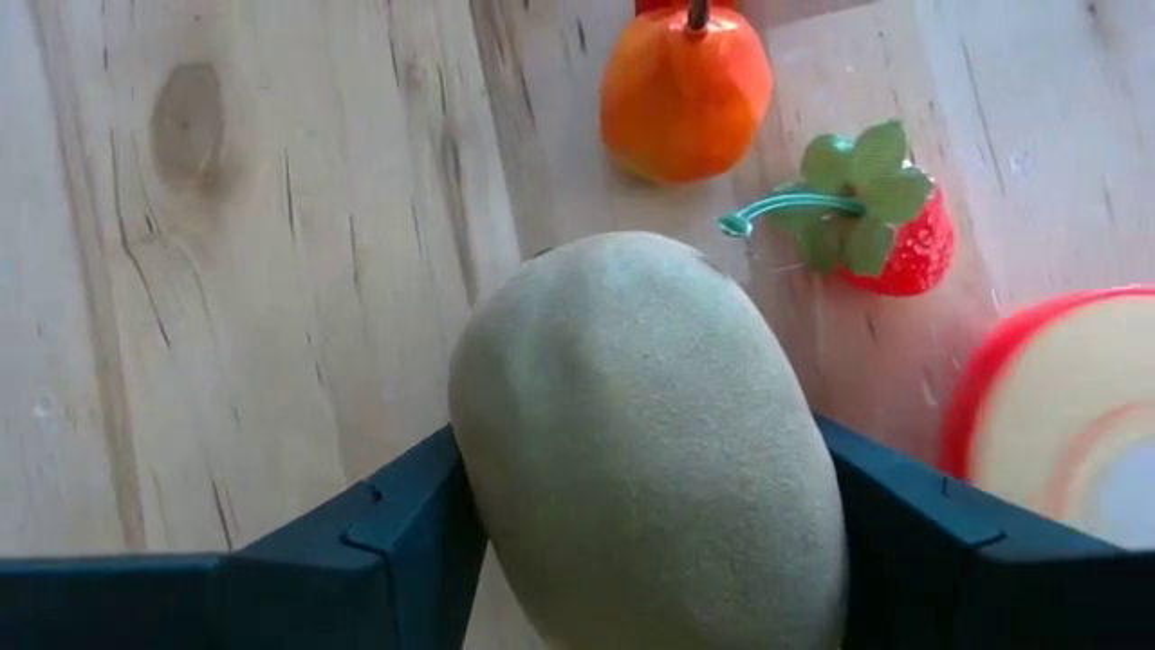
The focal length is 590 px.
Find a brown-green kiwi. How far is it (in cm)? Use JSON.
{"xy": [643, 434], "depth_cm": 7.1}
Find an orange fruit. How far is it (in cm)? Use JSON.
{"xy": [686, 94], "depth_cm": 9.1}
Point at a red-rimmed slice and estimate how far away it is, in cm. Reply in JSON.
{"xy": [1065, 425], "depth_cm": 7.9}
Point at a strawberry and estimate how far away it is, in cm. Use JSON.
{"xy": [888, 230], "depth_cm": 9.5}
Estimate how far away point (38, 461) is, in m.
0.120
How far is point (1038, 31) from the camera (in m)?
0.114
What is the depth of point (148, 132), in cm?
12.5
